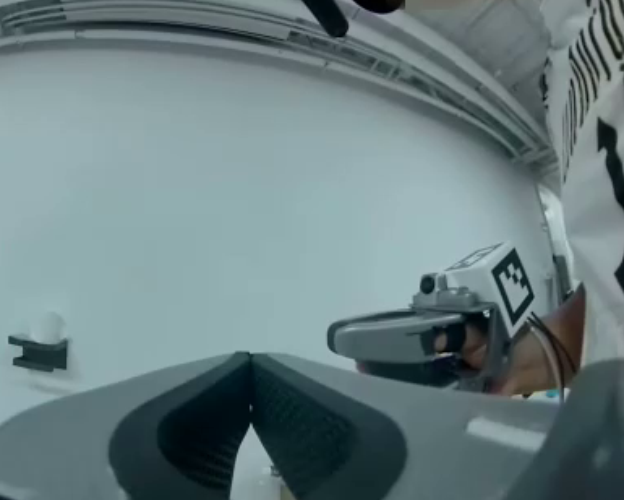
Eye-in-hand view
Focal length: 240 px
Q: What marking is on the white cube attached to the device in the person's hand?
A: It has a black and white square marker pattern.
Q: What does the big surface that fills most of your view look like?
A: It is a plain, smooth, pale white surface.
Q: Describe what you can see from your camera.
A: My grey gripper with its dark, ridged fingers is at the bottom of the view, in front of a large, plain white surface. On the right, a person in a white top with black print holds a grey device with a marker cube on it. A pale, rounded object sits with a dark block on the left, and metal rails run along the top.
Q: Which is the far one, the white wall located at (153, 198) or the point located at (49, 331)? Answer in a sentence.
A: I'd go with the white wall.
